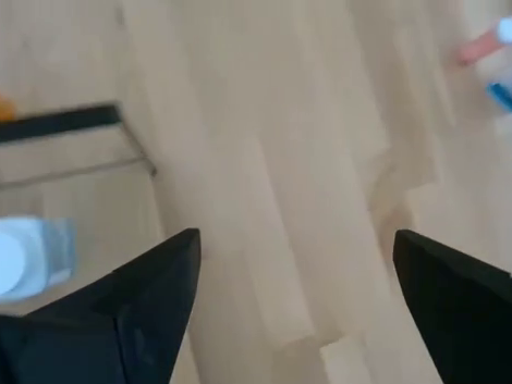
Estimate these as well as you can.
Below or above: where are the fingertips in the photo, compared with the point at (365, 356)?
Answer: In the photo, the fingertips are above the point at (365, 356).
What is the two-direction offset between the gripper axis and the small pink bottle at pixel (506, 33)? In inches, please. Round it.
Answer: In the gripper's own frame, pointing the fingers straight at the small pink bottle at pixel (506, 33) calls for a shift of 9 inches to the right and 3 inches up.
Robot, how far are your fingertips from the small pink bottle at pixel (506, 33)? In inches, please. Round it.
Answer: The separation between the fingertips and the small pink bottle at pixel (506, 33) measures 15 inches.
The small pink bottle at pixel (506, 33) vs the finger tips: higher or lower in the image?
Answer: The small pink bottle at pixel (506, 33) is higher in the image.
